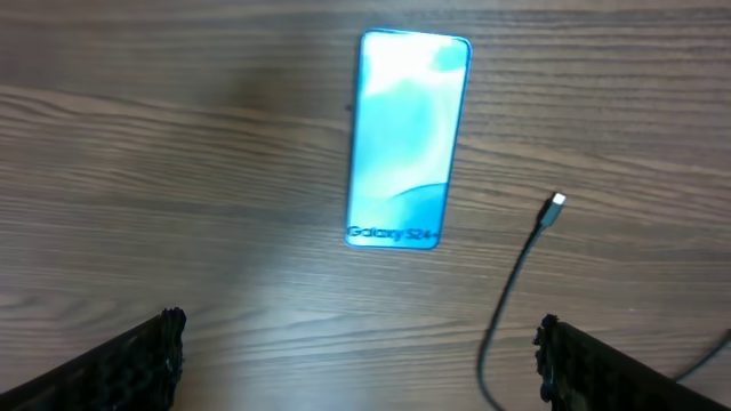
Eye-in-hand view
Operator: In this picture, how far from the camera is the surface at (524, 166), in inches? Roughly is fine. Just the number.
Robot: 11
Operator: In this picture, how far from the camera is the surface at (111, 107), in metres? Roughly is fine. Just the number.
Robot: 0.25
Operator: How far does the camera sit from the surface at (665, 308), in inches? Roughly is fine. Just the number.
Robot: 14
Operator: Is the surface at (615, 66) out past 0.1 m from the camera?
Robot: Yes
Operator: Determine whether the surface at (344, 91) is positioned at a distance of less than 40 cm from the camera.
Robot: Yes
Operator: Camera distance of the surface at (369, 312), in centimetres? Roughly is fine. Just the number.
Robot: 33
